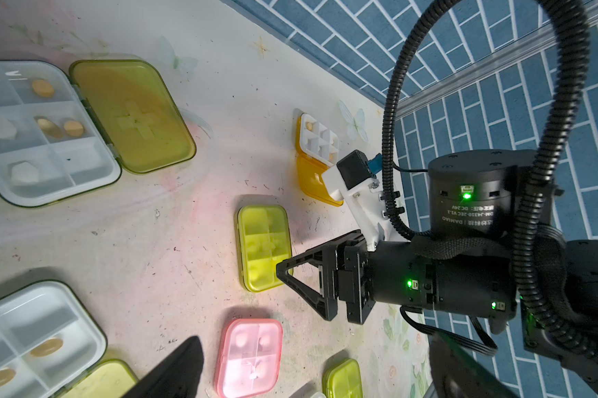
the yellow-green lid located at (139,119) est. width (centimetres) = 7.2
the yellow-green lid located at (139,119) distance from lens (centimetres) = 22.5
